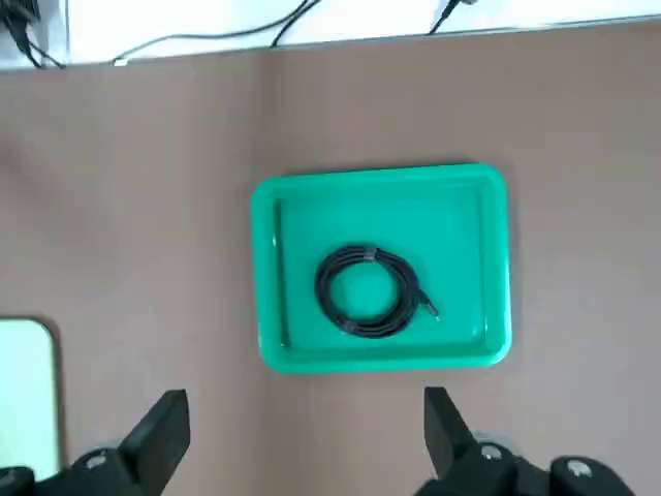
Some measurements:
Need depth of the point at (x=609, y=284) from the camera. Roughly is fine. About 21 in from the camera.
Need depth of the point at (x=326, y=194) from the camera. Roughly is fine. About 22 in from the camera.
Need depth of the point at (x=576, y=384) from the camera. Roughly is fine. About 21 in from the camera.
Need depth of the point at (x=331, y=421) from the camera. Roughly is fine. About 22 in from the camera.
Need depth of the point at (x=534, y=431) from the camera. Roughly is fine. About 22 in from the camera.
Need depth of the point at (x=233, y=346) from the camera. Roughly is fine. About 23 in from the camera.
